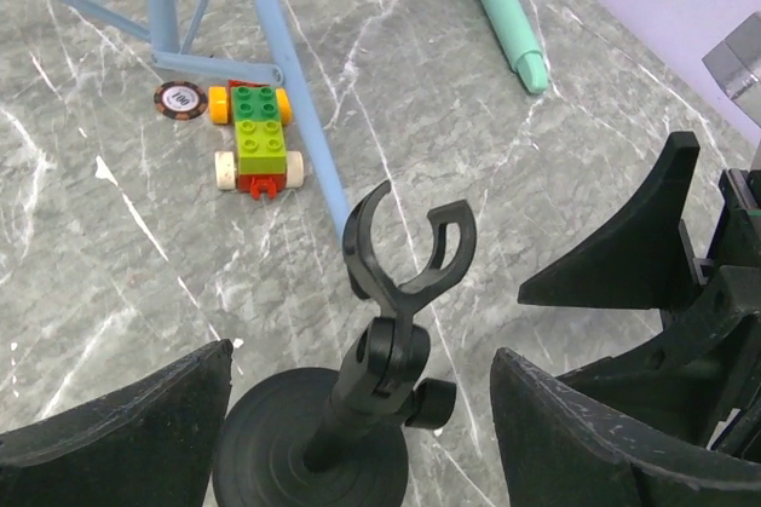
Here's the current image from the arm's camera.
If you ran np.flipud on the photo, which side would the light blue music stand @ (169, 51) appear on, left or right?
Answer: Left.
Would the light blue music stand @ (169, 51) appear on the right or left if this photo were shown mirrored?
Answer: Right.
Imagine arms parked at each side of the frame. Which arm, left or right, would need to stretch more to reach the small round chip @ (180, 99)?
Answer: Right.
